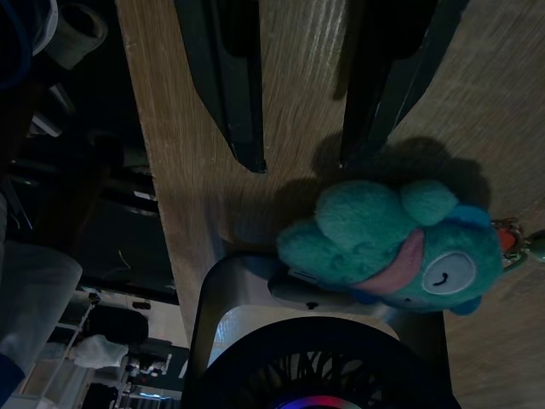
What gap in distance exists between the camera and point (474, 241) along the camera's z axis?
0.147m

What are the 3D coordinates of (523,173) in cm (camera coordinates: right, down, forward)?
(11.8, -1.6, 15.7)

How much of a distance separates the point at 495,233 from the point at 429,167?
4.2cm

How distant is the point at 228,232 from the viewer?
212 mm

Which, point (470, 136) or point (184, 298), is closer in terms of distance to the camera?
point (470, 136)

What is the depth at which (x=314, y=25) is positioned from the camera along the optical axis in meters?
0.112

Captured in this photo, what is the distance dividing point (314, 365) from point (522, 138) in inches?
5.21

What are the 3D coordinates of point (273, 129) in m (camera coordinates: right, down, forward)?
(0.001, -0.034, 0.147)

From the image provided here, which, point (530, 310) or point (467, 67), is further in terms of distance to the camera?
point (530, 310)

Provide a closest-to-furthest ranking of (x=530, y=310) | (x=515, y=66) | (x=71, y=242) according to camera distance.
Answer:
(x=515, y=66) → (x=530, y=310) → (x=71, y=242)

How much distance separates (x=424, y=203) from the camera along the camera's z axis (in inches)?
5.45

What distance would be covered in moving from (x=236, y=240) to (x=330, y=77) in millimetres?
122

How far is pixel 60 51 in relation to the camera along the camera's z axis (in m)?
0.820

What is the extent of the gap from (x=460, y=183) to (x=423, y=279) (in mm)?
51

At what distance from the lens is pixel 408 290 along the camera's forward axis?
159 mm

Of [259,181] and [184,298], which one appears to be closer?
[259,181]

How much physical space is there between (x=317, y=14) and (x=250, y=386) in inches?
5.81

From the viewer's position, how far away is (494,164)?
0.154 meters

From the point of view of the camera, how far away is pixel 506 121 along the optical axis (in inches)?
5.31

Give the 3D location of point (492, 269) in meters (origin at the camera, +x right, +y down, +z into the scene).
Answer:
(0.100, 0.028, 0.152)

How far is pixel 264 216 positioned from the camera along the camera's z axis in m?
0.195

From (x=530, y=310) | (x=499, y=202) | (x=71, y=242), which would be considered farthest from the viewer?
(x=71, y=242)

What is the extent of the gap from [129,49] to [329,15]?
0.072 m
